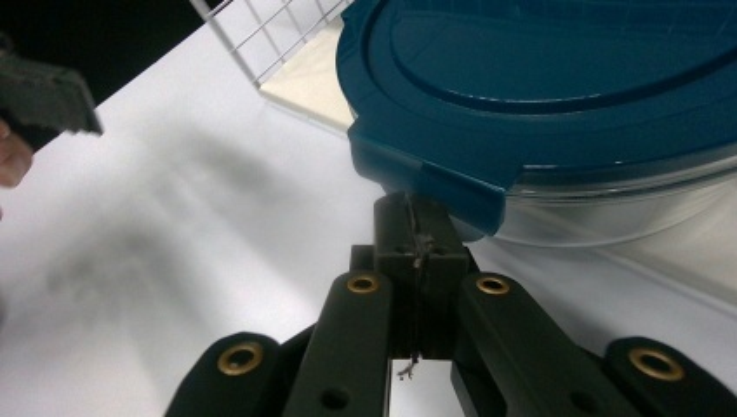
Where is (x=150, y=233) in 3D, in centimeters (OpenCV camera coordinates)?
(-14.3, 1.7, 24.8)

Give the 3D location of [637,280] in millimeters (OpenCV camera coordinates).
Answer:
(98, 26, 137)

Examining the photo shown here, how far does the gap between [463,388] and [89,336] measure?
229 mm

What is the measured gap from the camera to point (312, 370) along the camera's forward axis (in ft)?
0.17

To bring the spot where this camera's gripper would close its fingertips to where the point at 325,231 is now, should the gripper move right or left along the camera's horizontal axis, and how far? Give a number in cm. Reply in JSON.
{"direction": "left", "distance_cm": 3.1}

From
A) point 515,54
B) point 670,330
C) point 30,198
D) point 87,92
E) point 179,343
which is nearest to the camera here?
point 515,54

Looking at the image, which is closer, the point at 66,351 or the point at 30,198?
the point at 66,351

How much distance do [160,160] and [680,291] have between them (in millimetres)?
323

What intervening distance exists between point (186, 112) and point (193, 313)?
0.20 m

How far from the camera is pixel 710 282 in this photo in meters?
0.12

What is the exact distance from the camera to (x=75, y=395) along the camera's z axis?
0.633 feet

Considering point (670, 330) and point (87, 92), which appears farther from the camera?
point (87, 92)

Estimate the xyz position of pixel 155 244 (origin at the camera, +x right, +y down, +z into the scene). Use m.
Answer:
(-0.135, 0.023, 0.240)

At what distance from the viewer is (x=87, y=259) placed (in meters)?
0.25

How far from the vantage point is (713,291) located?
121mm

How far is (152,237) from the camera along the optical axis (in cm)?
24.5

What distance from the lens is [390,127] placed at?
10.2 centimetres

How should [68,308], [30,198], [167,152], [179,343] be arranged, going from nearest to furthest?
[179,343], [68,308], [167,152], [30,198]

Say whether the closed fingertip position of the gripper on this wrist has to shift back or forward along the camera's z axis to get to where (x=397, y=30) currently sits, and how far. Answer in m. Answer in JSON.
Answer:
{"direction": "forward", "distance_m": 0.033}

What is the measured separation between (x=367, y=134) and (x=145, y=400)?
171 mm

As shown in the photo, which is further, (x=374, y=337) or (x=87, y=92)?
(x=87, y=92)

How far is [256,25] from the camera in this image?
1.235 feet

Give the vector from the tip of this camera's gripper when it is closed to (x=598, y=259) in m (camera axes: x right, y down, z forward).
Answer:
(0.080, 0.013, 0.033)

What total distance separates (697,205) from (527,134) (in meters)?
0.08

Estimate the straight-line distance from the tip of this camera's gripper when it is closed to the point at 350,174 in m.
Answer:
0.11

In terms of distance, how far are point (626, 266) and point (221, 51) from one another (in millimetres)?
379

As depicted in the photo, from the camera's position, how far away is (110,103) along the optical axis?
391 millimetres
